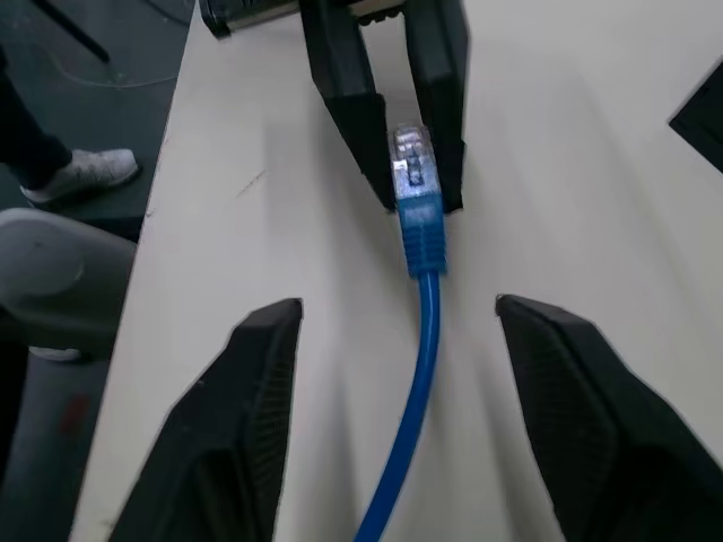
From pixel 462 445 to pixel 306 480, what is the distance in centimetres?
5.1

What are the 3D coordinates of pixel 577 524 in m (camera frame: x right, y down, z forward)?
(0.035, 0.040, 0.069)

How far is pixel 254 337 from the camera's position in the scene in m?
0.077

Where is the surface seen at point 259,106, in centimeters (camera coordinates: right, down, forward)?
(-4.6, -7.9, 21.3)

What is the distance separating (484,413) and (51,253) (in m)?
0.294

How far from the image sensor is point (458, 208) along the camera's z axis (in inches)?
5.02

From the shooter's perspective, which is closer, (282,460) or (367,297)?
(282,460)

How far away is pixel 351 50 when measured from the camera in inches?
4.82

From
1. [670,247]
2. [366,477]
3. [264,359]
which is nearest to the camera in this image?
[264,359]

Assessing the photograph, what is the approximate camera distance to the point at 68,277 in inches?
11.58

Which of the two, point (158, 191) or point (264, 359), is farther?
point (158, 191)

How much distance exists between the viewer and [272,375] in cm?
7.2

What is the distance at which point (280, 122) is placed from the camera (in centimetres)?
20.8

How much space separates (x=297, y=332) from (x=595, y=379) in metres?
0.060

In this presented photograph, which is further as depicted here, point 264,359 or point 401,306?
point 401,306

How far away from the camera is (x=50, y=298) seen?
0.287 meters

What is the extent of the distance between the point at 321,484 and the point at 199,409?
9.0 centimetres

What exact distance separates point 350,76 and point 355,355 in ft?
0.297

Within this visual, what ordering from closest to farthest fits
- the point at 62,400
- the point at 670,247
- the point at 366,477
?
the point at 366,477 → the point at 670,247 → the point at 62,400

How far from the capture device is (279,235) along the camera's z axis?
0.181 meters

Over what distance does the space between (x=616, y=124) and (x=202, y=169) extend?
7.63 inches

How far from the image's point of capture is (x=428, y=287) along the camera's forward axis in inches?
4.52

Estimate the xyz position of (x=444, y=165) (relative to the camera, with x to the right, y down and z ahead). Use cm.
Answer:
(2.4, -2.9, 12.1)
